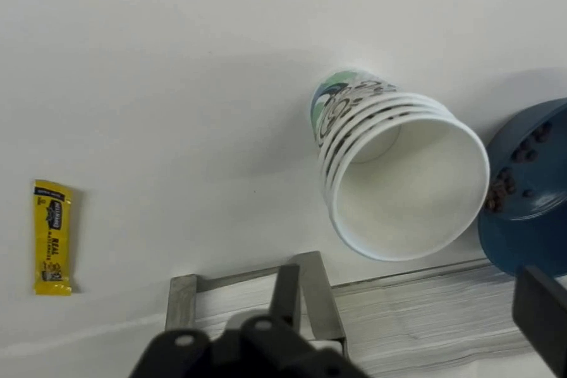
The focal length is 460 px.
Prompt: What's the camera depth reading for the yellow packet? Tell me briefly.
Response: The range from the camera to the yellow packet is 37.5 cm.

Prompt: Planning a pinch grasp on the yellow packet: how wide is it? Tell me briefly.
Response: The physical width of the yellow packet comes out to 2.5 cm.

